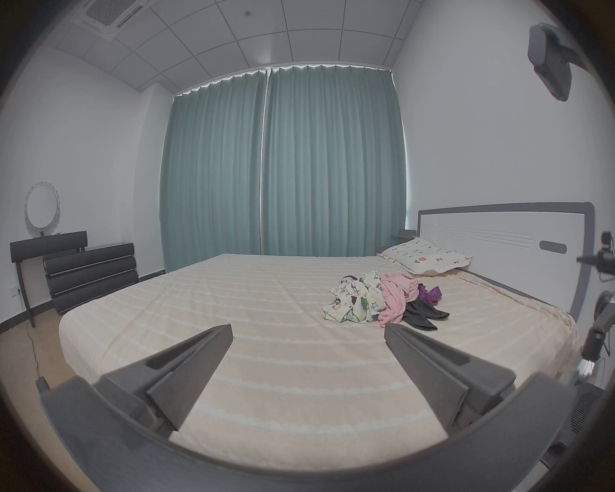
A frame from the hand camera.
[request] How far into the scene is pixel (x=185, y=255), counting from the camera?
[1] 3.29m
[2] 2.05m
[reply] 2
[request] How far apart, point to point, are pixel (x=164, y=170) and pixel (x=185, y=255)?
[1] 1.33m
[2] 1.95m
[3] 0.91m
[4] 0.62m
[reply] 1
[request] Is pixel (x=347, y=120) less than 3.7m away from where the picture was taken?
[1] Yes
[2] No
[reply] 1
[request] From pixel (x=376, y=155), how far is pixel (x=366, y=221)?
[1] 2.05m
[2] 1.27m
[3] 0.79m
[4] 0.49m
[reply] 3
